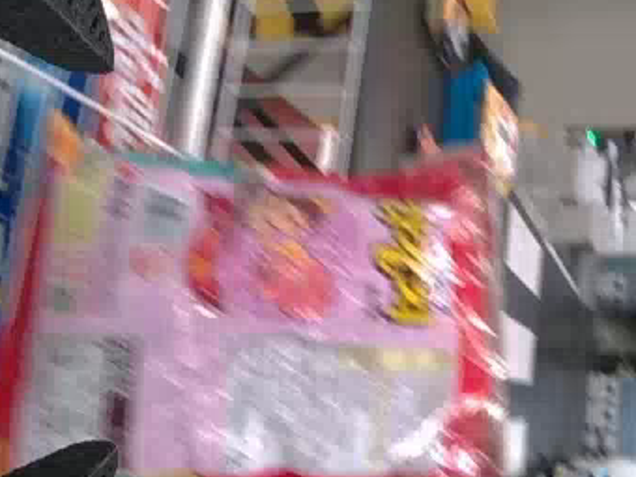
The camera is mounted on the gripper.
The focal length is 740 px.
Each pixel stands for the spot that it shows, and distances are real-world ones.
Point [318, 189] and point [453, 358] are 3.8 inches apart.
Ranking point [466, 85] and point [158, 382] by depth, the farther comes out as point [466, 85].
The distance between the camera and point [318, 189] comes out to 13.3 inches.
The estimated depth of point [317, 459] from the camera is 12.1 inches.
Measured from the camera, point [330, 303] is 12.3 inches away.
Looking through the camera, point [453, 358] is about 12.9 inches away.
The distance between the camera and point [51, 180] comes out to 12.8 inches.
